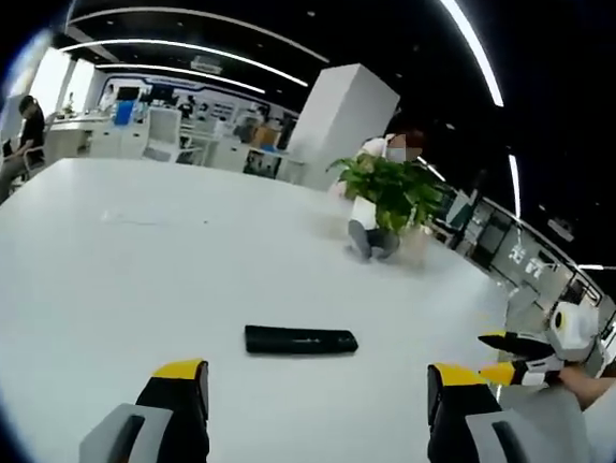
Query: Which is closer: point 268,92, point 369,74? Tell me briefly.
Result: Between point 268,92 and point 369,74, the one closer to the camera is point 369,74.
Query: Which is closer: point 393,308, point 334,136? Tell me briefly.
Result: Between point 393,308 and point 334,136, the one closer to the camera is point 393,308.
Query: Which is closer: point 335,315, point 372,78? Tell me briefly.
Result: Between point 335,315 and point 372,78, the one closer to the camera is point 335,315.
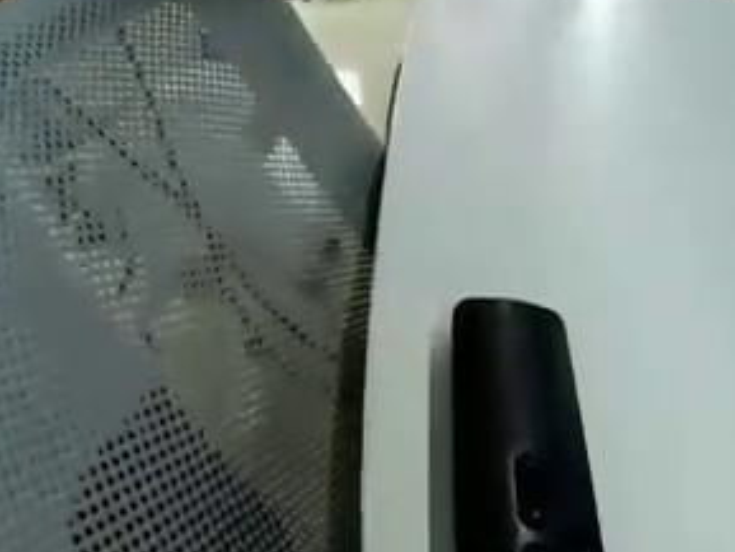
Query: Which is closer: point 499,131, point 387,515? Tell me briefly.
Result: Between point 499,131 and point 387,515, the one closer to the camera is point 387,515.
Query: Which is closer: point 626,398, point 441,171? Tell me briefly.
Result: Between point 626,398 and point 441,171, the one closer to the camera is point 626,398.
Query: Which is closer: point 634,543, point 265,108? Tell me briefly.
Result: Between point 634,543 and point 265,108, the one closer to the camera is point 634,543.
